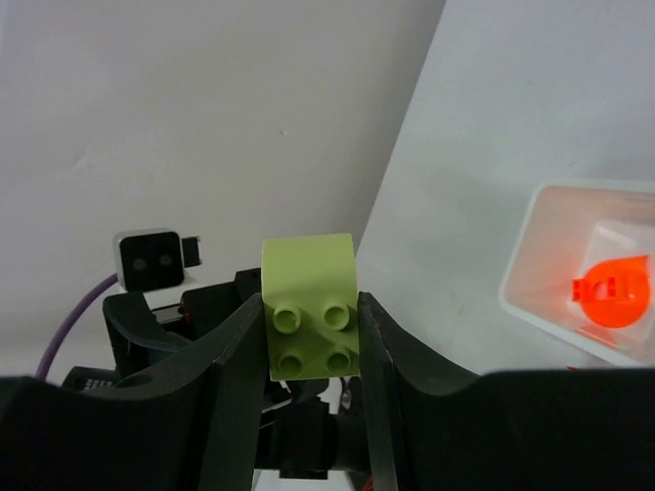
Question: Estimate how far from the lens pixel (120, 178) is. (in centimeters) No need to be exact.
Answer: Looks like 61 centimeters.

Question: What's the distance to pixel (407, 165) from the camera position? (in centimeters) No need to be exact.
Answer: Looks like 59 centimeters.

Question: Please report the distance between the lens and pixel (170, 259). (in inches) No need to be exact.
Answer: Somewhere near 12 inches.

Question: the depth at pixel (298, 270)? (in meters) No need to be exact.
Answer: About 0.13 meters from the camera.

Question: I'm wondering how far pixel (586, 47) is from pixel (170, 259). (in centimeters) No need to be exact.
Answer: Roughly 39 centimeters in a straight line.

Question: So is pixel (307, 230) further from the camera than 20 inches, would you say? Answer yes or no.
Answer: yes

